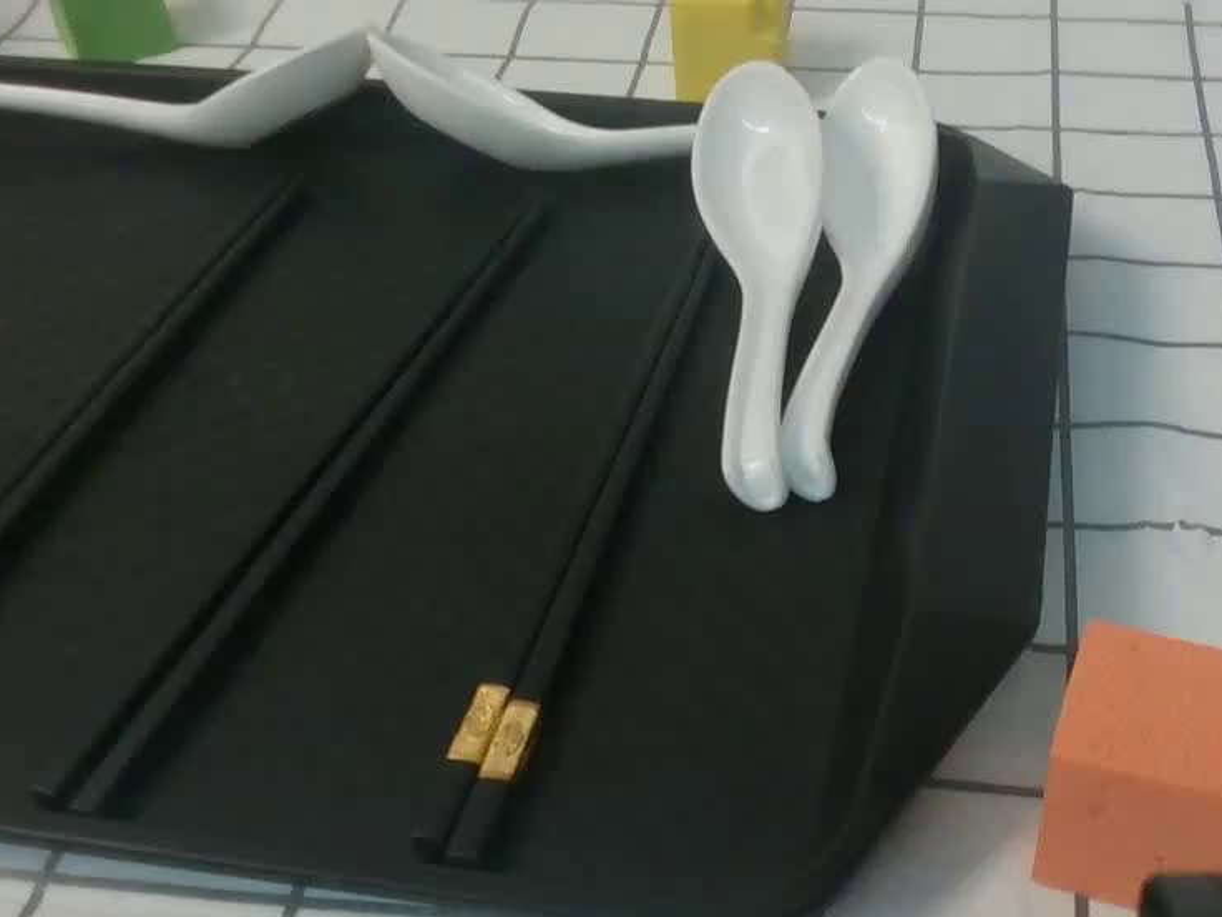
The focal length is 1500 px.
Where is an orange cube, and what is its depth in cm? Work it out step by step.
Pixel: (1159, 761)
Endpoints: (1128, 906), (1186, 642)
Apparent size = sqrt((1186 - 1128)^2 + (906 - 642)^2) = 270 px
Actual size: about 4.8 cm
Distance from the camera = focal length * actual size / apparent size = 1500 * 4.8 / 270 = 26.7 cm
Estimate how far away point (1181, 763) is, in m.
0.252
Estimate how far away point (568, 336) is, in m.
0.418
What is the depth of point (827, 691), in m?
0.315
